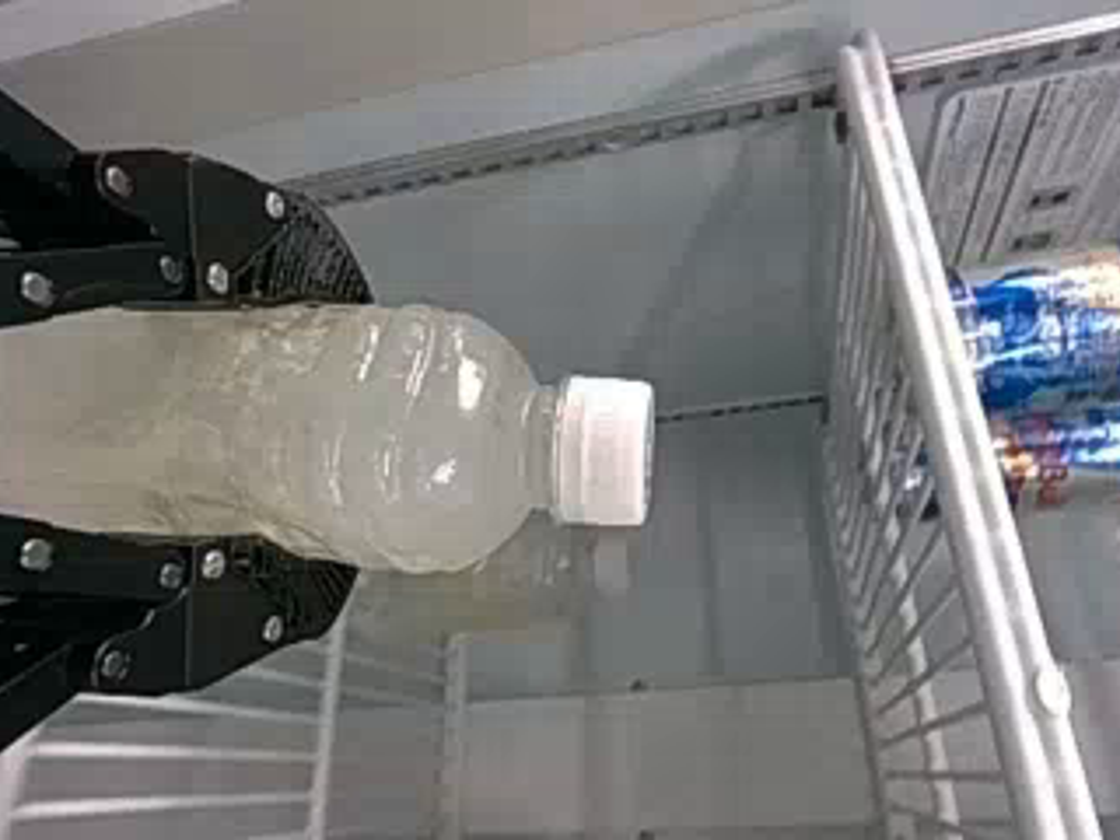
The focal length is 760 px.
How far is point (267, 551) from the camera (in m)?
0.145
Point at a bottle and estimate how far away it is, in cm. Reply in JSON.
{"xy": [348, 428], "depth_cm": 13.7}
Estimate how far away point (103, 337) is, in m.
0.137
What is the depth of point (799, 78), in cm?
29.6
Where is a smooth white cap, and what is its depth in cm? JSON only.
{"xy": [607, 407], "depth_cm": 15.0}
